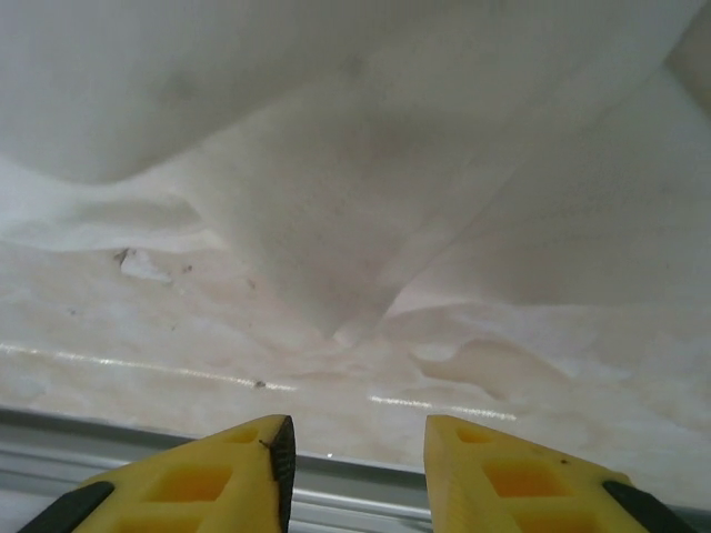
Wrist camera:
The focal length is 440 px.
which farther the spot at pixel [390, 97] or the spot at pixel [222, 214] = spot at pixel [222, 214]
the spot at pixel [649, 19] to the spot at pixel [262, 391] dist (inches) = 6
proximity winner the spot at pixel [312, 204] vs the spot at pixel [541, 405] = spot at pixel [312, 204]
nearer to lens (the spot at pixel [262, 391] / the spot at pixel [516, 147]) = spot at pixel [516, 147]
depth reading for the spot at pixel [649, 19] (inches) = 3
true distance the spot at pixel [312, 204] to the spot at pixel [516, 147] (inches) = 2
